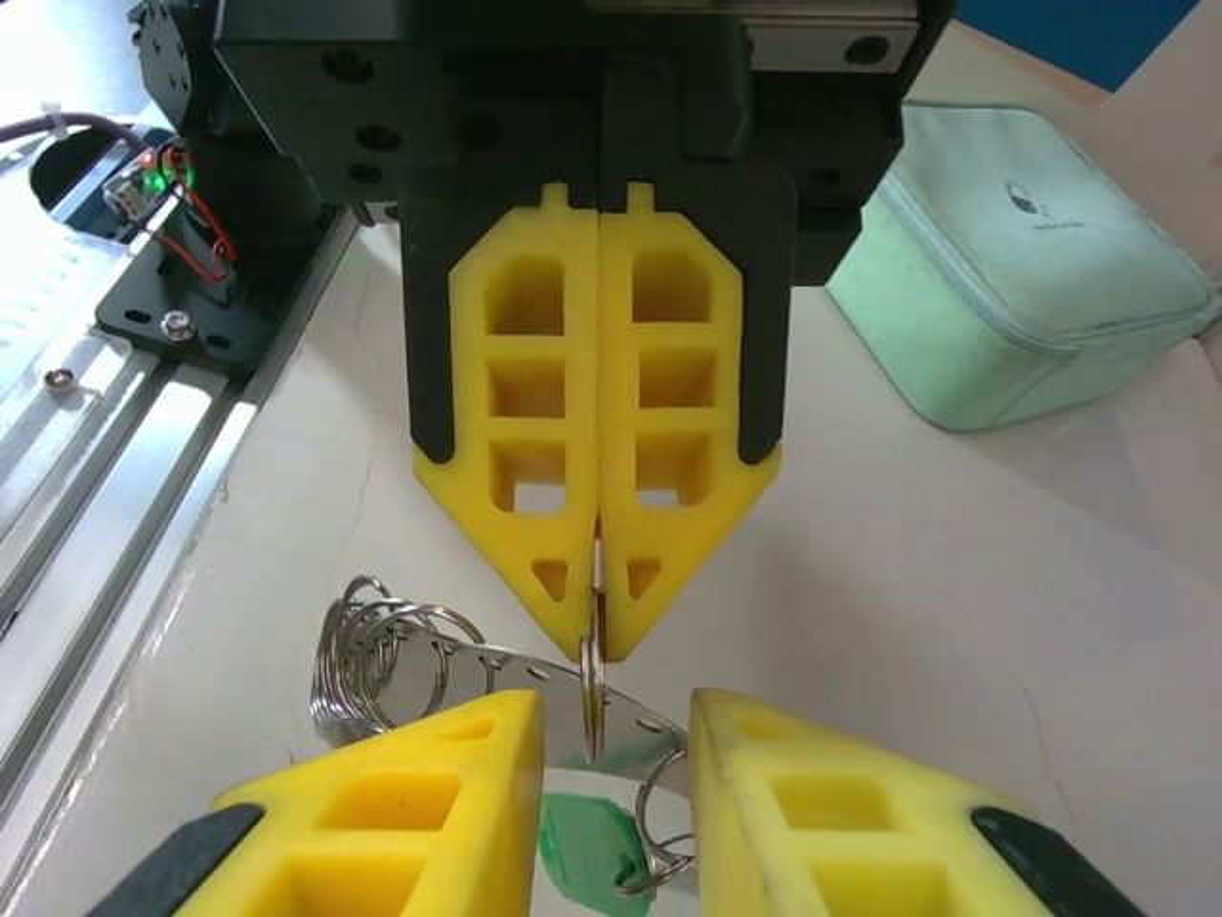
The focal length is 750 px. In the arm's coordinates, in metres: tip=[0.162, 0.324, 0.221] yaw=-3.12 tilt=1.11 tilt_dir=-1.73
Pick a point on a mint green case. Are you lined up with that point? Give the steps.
Mint green case: at (1012, 291)
Going straight down, the gripper lands at: (402, 885)
Gap right in the picture ≈ 0.285 m
Gap up in the picture ≈ 0.303 m
Picture right, in the arm's axes = (cos(yaw), sin(yaw)) = (cos(-3.12), sin(-3.12)) = (-1.000, -0.022)
Picture up, in the arm's axes = (-sin(yaw), cos(yaw)) = (0.022, -1.000)
Move = gap right × picture right + gap up × picture up = 0.285 × (-1.000, -0.022) + 0.303 × (0.022, -1.000) = (-0.278, -0.309) m
New position = tip + move = (0.162, 0.324) + (-0.278, -0.309) = (-0.116, 0.015) m
Distance to move = √((-0.278)² + (-0.309)²) = 0.416 m
Lined up (within 0.02 m)? 0.416 ≥ 0.02, so no
